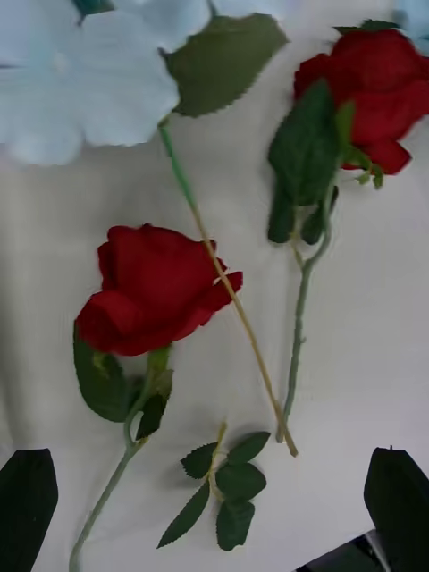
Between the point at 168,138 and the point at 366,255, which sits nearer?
the point at 168,138

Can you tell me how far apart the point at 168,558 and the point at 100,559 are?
60 millimetres

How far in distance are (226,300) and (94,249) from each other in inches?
3.60

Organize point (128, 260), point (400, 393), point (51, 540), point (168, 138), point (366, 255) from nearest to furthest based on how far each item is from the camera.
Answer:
point (128, 260)
point (168, 138)
point (51, 540)
point (366, 255)
point (400, 393)

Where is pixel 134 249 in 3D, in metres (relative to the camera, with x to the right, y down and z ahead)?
(-0.039, -0.018, 0.176)

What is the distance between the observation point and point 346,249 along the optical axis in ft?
0.97

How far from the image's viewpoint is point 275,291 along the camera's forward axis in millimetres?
278

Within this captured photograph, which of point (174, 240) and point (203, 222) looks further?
point (203, 222)

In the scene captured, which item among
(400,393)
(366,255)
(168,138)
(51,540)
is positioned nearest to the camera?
(168,138)

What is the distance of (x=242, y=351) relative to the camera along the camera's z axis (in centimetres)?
27.9

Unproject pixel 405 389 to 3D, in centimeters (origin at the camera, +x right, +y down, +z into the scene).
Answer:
(20.6, 11.0, 37.1)

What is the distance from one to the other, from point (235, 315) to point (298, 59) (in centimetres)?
18.7

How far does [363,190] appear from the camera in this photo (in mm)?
288

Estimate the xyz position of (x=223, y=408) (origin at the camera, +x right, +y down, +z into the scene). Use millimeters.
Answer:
(9, 100, 285)

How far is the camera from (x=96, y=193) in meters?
0.21

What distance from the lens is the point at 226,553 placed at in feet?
1.07

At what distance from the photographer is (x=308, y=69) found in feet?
0.70

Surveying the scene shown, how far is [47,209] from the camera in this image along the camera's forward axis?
203mm

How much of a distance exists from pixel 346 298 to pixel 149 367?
182 mm

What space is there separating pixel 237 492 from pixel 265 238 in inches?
8.61

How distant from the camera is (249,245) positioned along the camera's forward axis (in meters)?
0.26

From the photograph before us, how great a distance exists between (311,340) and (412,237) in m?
0.14

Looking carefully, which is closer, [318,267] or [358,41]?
[358,41]
